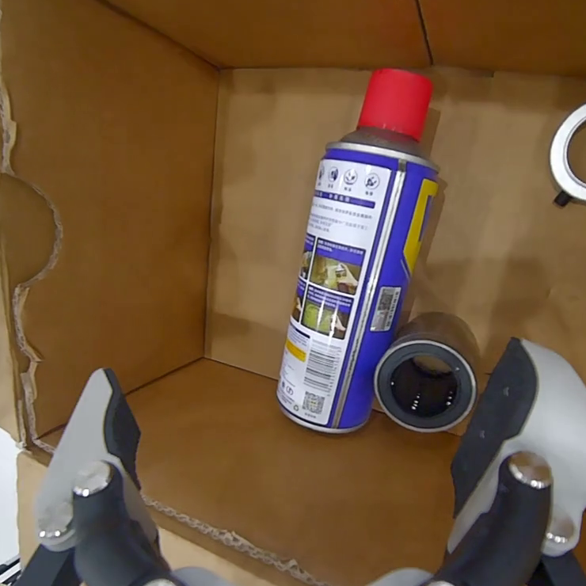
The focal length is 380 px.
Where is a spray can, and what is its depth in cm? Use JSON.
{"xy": [377, 185], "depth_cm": 17.7}
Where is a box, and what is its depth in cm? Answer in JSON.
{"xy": [95, 142], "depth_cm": 18.5}
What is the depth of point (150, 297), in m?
0.247
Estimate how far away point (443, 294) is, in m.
0.238
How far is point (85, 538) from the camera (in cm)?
6.9
